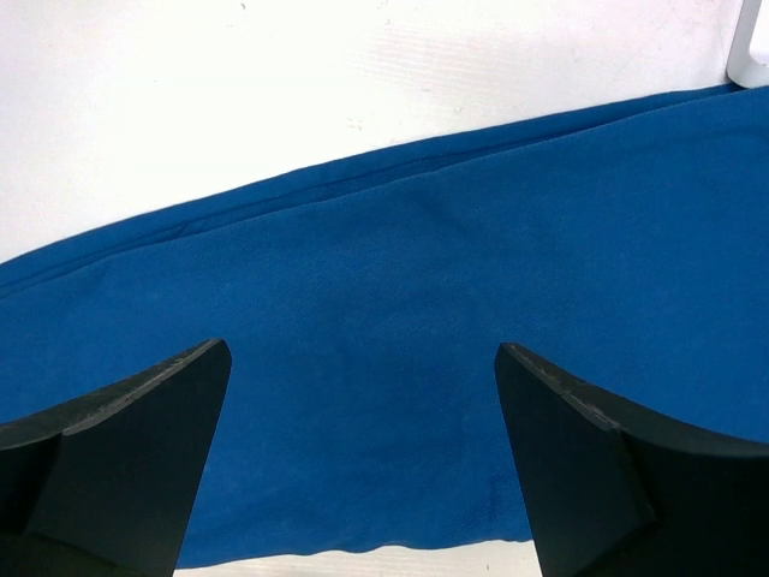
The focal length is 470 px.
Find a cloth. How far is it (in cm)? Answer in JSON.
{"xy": [596, 237], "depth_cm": 29.4}
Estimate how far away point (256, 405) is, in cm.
30.5
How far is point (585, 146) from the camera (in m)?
0.294
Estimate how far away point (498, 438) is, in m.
0.306
